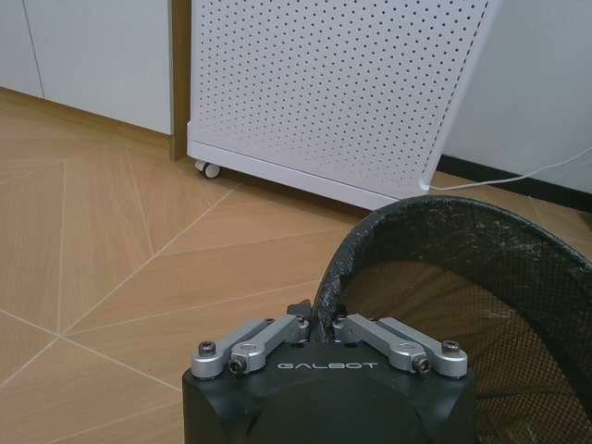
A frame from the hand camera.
1. Please tell me the depth of the surface at column 129, row 229 as seen from the camera.
0.699 m
2. Please tell me the depth of the surface at column 150, row 59 as seen from the camera.
0.826 m
3. Please tell me the depth of the surface at column 37, row 353 as seen from the camera.
0.459 m
4. Please tell me the depth of the surface at column 15, row 126 as seen from the camera.
0.956 m
5. Please tell me the depth of the surface at column 28, row 393 as seen from the camera.
0.418 m
6. Please tell me the depth of the surface at column 285, row 38 as seen from the camera.
0.677 m
7. Depth reading at the surface at column 314, row 105?
0.723 m
